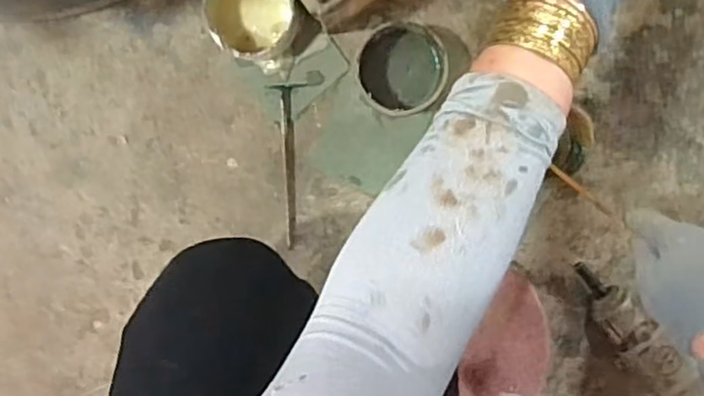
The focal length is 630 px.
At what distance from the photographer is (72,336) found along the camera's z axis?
26.09 inches

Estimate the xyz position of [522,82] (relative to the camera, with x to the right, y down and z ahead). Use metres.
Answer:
(0.088, -0.059, 0.325)

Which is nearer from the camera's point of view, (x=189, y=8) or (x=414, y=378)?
(x=414, y=378)

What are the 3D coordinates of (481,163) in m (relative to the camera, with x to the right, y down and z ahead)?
(0.065, -0.017, 0.316)

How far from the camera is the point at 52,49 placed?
2.079ft

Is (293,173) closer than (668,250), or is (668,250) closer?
(668,250)

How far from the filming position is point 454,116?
33.1 centimetres

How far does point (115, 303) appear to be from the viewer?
2.165ft

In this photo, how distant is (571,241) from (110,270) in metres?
0.47

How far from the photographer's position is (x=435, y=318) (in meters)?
0.30

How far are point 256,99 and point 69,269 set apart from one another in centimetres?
26.4

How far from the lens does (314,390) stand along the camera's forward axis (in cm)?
26.9

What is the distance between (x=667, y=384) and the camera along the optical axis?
0.60 metres

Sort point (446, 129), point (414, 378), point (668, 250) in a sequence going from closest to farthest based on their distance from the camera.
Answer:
point (414, 378) < point (446, 129) < point (668, 250)

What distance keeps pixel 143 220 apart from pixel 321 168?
0.627 feet

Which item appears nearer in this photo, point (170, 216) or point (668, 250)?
point (668, 250)

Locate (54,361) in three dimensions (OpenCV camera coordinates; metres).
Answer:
(-0.313, 0.172, 0.668)

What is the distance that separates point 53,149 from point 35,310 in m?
0.17

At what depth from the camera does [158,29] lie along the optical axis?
2.057 ft

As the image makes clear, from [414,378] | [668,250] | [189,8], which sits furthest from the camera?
[189,8]

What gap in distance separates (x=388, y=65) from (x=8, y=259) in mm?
442

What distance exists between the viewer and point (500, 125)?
0.32 m

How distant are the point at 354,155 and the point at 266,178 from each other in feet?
0.30
